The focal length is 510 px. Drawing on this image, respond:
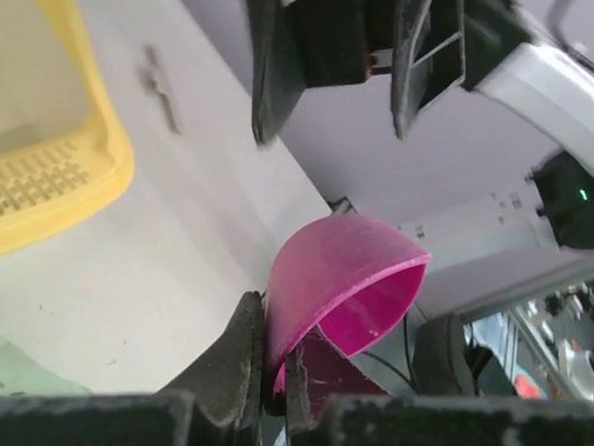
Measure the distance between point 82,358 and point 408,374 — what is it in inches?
21.92

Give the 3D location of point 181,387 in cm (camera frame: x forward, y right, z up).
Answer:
(7.9, -1.8, -2.6)

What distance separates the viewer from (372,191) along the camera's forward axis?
36.59 inches

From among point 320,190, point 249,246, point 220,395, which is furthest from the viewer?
point 320,190

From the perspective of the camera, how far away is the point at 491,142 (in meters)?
0.815

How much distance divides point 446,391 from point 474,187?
335mm

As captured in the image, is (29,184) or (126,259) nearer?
(29,184)

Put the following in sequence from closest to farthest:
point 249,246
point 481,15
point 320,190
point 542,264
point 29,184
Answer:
point 481,15 < point 29,184 < point 249,246 < point 542,264 < point 320,190

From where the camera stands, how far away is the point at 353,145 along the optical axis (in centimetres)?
90.3

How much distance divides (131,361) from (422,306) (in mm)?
625

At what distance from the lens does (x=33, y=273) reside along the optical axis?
1.472 ft

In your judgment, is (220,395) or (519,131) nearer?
(220,395)

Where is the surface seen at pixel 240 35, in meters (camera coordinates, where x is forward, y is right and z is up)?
(0.888, -0.099, 0.325)

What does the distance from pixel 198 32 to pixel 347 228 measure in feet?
2.631

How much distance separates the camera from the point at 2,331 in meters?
0.407

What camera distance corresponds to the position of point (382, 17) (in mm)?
286

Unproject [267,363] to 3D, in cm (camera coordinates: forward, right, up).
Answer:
(9.4, -0.6, -2.6)

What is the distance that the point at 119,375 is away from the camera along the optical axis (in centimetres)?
46.4

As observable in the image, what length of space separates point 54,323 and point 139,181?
8.24 inches

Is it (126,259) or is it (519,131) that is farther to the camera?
(519,131)

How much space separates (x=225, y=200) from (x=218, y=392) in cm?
63.0

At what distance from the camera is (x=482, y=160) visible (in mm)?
831

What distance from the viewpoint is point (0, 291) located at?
0.420m
